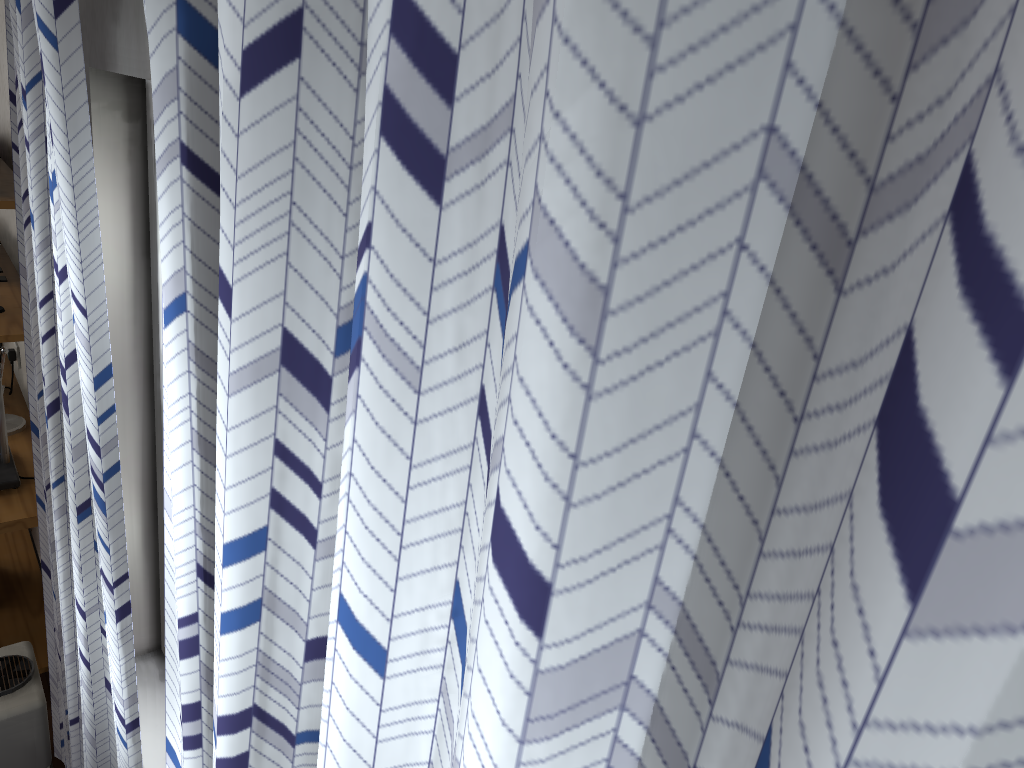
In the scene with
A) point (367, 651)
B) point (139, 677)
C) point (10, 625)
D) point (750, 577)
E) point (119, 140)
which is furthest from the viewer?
point (10, 625)

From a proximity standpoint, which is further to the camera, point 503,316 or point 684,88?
point 503,316

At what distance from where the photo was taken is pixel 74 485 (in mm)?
1141

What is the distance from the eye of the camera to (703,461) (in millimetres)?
228

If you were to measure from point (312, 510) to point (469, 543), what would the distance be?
0.181 m

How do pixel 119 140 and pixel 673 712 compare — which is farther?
pixel 119 140

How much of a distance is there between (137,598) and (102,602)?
0.415 meters

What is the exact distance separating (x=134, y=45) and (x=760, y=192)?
1.036 m

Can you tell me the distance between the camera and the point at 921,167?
0.165 m

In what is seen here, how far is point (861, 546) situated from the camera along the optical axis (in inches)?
6.34

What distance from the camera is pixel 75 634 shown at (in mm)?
1351

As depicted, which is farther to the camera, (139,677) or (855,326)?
(139,677)

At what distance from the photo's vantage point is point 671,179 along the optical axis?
196 mm

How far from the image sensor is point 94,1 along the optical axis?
43.52 inches

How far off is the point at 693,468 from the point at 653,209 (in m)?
0.084

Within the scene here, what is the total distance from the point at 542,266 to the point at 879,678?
0.454 feet

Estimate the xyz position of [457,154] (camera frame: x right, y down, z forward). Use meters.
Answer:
(-0.023, -0.096, 0.297)

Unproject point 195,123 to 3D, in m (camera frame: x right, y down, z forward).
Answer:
(-0.223, -0.184, 0.503)

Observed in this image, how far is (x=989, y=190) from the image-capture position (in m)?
0.133

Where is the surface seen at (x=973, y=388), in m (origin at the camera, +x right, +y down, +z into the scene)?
(0.086, 0.001, 0.133)

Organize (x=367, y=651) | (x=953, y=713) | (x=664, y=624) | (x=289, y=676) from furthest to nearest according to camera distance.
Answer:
(x=289, y=676) → (x=367, y=651) → (x=664, y=624) → (x=953, y=713)

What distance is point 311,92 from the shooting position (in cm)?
39.1

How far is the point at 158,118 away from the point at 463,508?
37.9 centimetres
